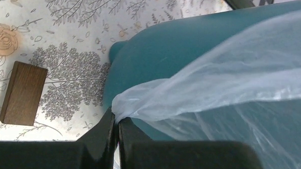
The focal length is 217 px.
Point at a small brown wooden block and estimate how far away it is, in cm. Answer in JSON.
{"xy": [23, 92], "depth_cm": 20.6}
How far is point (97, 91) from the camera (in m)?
0.280
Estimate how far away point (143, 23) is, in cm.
31.6
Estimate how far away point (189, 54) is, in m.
0.179
